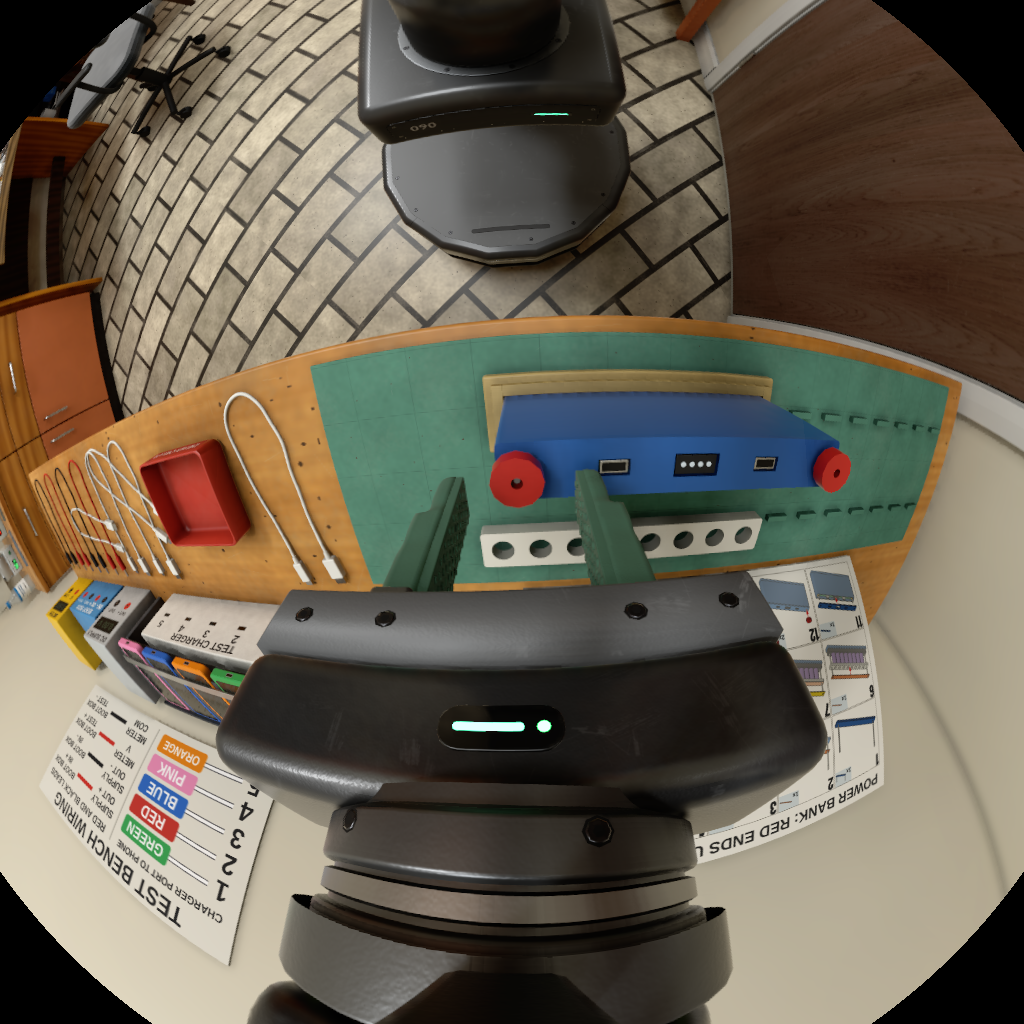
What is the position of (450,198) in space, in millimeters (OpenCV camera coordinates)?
(-131, -666, 600)

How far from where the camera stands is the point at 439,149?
533 mm

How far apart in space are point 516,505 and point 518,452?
0.025 metres

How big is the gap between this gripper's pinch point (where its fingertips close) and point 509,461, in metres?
0.015

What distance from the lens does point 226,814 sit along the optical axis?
0.273 meters

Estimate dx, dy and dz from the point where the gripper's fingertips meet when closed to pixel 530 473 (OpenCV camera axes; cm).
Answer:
(0.4, -0.9, 0.6)

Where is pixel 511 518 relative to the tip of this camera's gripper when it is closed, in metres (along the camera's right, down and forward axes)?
(-0.004, 0.014, 0.166)

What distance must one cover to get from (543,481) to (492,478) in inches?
0.92

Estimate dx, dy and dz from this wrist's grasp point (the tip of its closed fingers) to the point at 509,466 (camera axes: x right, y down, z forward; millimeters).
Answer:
(-5, -12, 4)

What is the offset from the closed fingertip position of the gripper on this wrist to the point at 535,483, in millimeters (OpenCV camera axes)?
(7, -5, 8)

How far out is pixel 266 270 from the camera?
2.790 feet

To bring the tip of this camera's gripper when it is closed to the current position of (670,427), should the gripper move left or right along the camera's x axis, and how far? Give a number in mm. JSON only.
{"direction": "right", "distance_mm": 79}

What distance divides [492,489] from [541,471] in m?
0.024

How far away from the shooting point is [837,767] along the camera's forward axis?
0.746 feet

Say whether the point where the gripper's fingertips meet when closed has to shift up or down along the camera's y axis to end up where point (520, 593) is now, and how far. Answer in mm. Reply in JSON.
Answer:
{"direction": "down", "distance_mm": 25}

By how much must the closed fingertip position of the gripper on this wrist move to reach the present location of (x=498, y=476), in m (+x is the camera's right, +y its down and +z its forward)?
(-0.010, -0.008, 0.007)

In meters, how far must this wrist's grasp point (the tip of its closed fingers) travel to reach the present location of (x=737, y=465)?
0.119

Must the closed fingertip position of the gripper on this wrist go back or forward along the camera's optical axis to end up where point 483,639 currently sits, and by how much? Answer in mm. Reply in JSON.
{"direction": "back", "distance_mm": 97}

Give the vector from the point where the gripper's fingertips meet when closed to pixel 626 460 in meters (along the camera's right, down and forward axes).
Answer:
(0.053, -0.017, 0.016)

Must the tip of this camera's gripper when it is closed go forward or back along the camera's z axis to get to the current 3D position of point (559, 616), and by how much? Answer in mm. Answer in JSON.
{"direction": "back", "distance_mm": 93}
